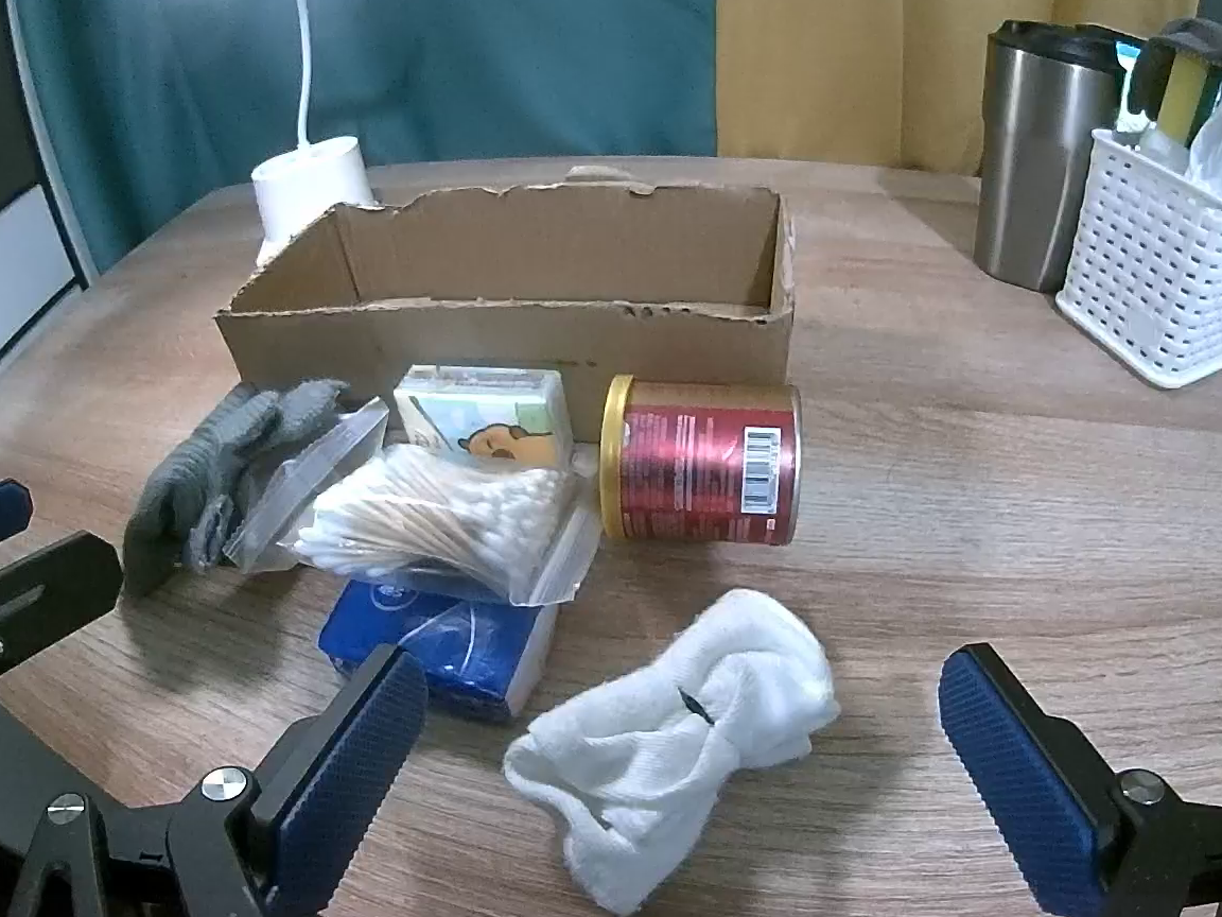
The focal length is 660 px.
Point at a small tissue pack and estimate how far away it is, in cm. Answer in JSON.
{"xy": [490, 414], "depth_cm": 22.6}
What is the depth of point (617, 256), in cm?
32.7
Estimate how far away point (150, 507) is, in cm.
18.4
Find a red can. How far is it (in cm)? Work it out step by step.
Location: (702, 467)
Edge pixels: (601, 457), (800, 464)
Size in the image = sqrt((800 - 601)^2 + (464 - 457)^2) = 199 px
Real size: about 6.0 cm
Depth = focal length * real size / size in the image = 660 * 6.0 / 199 = 19.9 cm
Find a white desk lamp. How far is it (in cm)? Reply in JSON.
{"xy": [310, 186], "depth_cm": 40.1}
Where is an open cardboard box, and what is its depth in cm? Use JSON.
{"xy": [522, 308], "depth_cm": 21.9}
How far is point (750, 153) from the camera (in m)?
0.538
